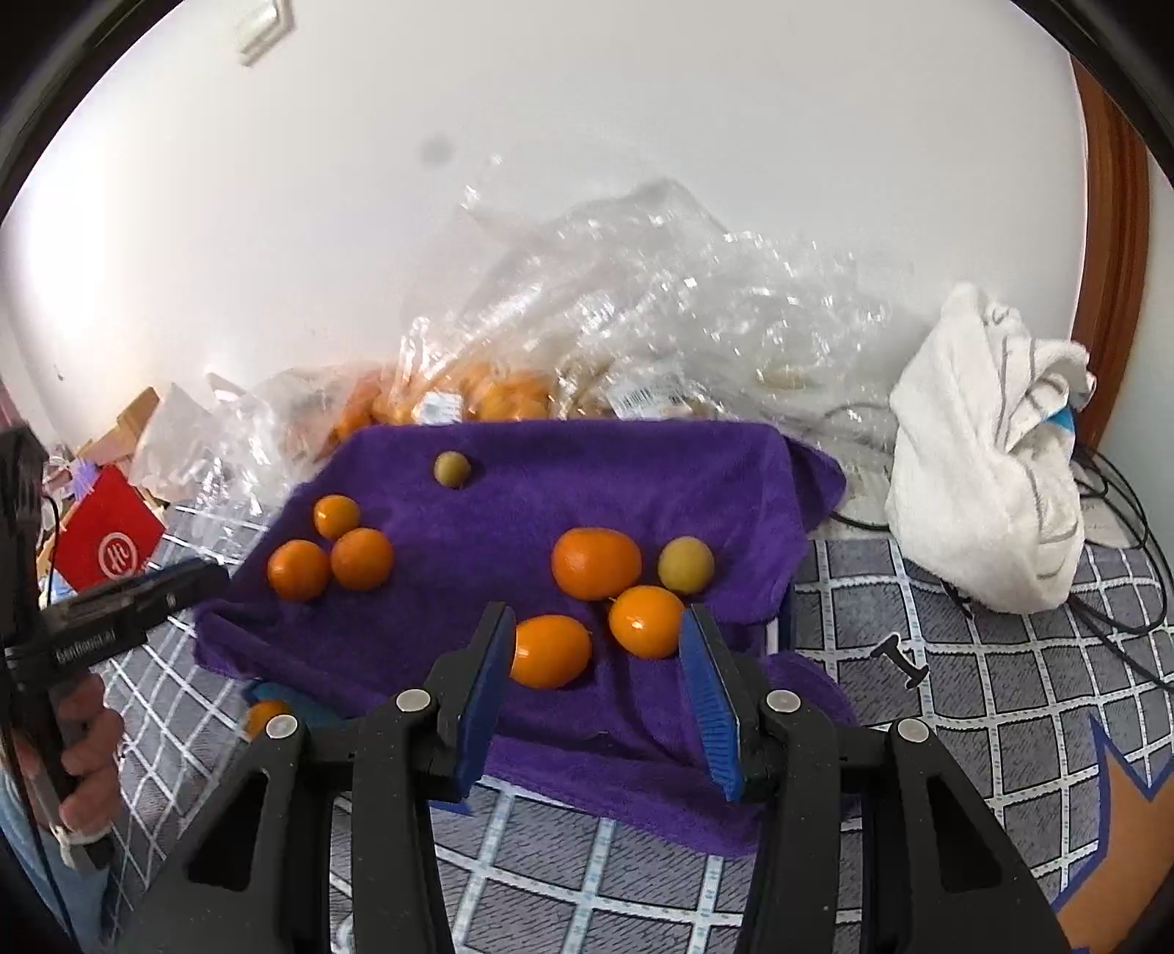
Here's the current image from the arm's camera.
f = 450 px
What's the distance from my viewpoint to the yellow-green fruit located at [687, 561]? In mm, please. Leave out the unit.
202
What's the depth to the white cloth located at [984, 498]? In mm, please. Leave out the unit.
149
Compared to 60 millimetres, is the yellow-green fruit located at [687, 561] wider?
No.
